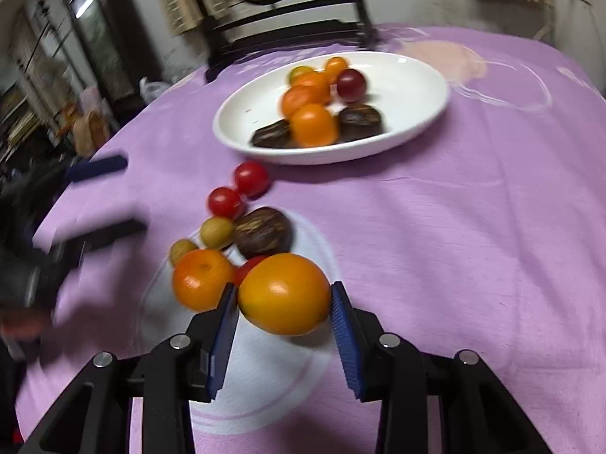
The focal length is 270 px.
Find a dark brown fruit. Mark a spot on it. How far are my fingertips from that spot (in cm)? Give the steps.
Where the fingertips would meet: pixel (288, 296), depth ≈ 12.9 cm
Dark brown fruit: pixel (262, 232), depth ≈ 17.6 cm
Forward = object depth − fingertip depth = 17.6 − 12.9 = 4.7 cm
Right of the fingertips ≈ -1.7 cm
Down from the fingertips ≈ -2.9 cm
Distance = √(forward² + right² + down²) = √(4.7² + (-1.7)² + (-2.9)²) = 5.8 cm
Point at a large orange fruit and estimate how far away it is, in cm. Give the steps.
Location: (285, 293)
Edges: (238, 294), (331, 294)
Size in the image = 331 − 238 = 93 px
Physical size ≈ 3.9 cm
Depth = focal length × physical size ÷ size in the image = 270 × 3.9 ÷ 93 = 11.3 cm
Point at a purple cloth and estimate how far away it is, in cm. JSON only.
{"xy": [488, 220], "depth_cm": 14.6}
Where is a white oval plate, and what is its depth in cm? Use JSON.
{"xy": [404, 78], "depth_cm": 27.2}
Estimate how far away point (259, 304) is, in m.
0.105
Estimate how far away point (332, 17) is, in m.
0.857
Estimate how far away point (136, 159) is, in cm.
36.2
